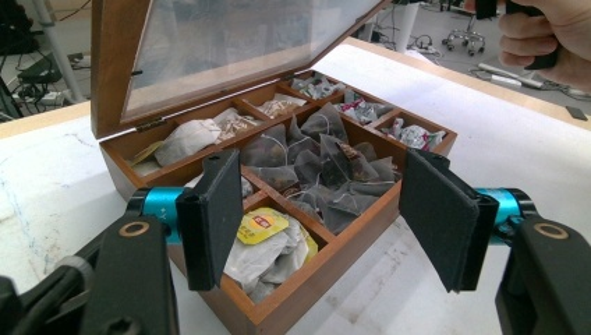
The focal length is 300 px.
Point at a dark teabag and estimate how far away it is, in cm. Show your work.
Location: (264, 154)
Edge pixels: (244, 148), (286, 145)
Span in the image = √((286 − 244)² + (148 − 145)²) = 42 px
True span ≈ 3.5 cm
Distance from the camera = focal length × true span / span in the image = 300 × 3.5 / 42 = 25.0 cm
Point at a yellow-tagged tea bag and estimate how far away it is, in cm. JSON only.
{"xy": [264, 222], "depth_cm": 19.0}
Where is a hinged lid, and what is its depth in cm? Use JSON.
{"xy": [186, 52], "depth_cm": 21.5}
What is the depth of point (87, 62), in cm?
200.7
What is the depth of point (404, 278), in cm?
22.5
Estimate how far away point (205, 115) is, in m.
0.291
